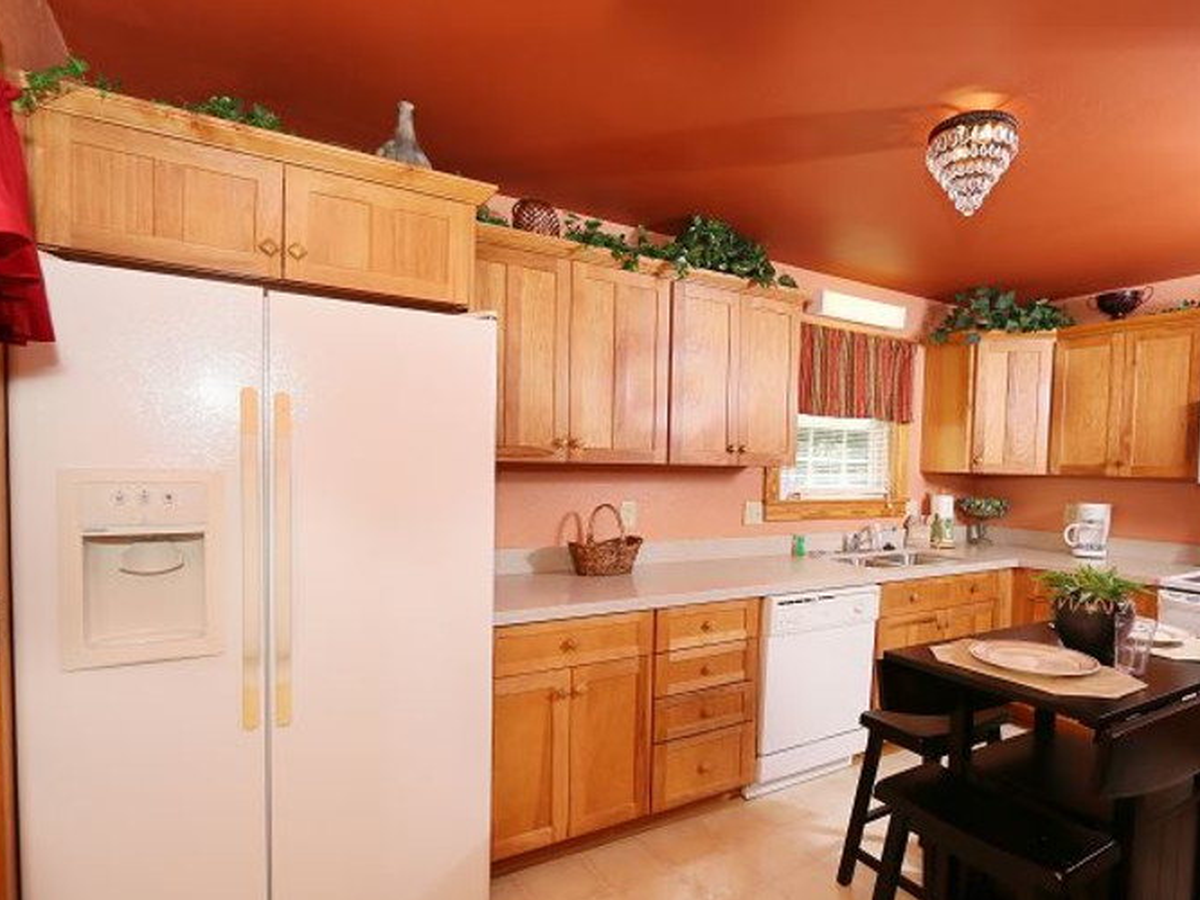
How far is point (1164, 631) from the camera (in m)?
1.989
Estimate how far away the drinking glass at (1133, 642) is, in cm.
169.2
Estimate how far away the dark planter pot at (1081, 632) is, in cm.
177.1
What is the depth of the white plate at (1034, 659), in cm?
169.6
